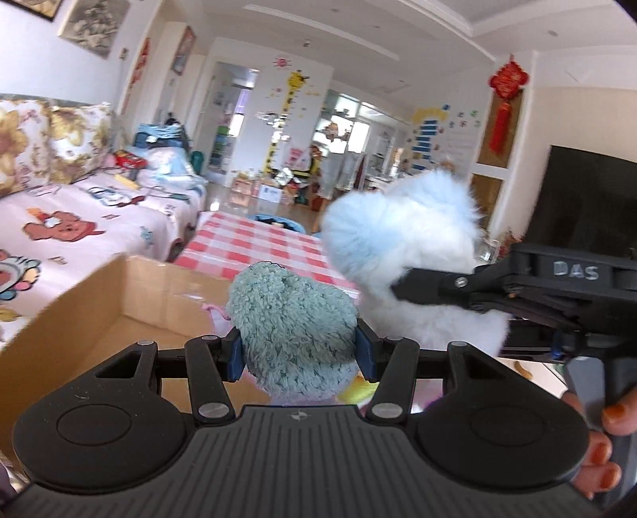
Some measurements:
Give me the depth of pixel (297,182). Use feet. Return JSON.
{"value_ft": 13.6}
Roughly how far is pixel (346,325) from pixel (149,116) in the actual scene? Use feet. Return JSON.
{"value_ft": 10.5}
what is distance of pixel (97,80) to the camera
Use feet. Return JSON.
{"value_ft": 4.3}
